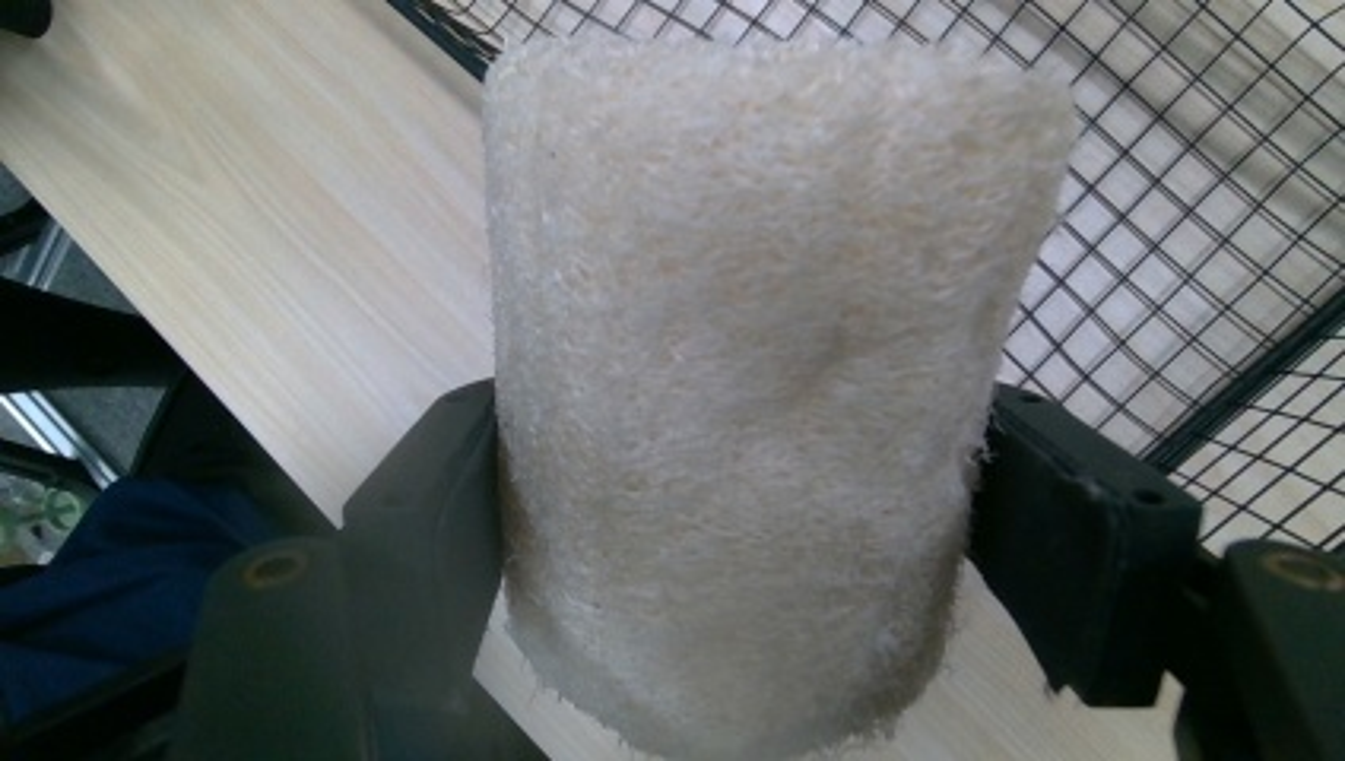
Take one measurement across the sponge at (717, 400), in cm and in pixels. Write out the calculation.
Real size ≈ 5.3 cm
Edge pixels: (496, 398), (987, 403)
Size in pixels = sqrt((987 - 496)^2 + (403 - 398)^2) = 491 px
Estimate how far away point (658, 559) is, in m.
0.072
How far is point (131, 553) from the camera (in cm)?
36.0
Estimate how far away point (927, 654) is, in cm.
8.2
